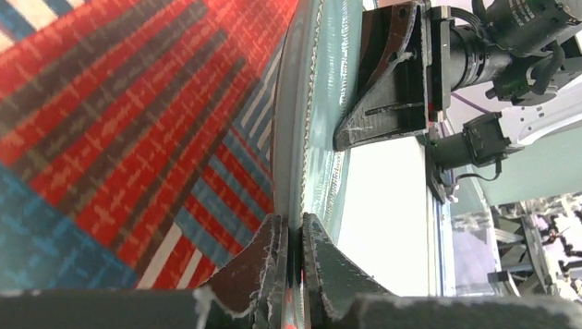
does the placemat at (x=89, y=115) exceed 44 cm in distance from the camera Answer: Nope
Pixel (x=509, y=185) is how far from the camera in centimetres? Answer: Roughly 121.3 cm
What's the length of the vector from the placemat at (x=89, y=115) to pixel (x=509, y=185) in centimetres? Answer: Roughly 128.5 cm
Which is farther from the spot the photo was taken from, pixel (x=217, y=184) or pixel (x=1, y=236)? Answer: Pixel (x=217, y=184)
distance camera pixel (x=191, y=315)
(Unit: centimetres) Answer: Roughly 3.2 cm
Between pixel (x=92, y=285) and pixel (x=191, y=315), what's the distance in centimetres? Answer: Roughly 16.1 cm
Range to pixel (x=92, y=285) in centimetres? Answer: Roughly 16.9 cm
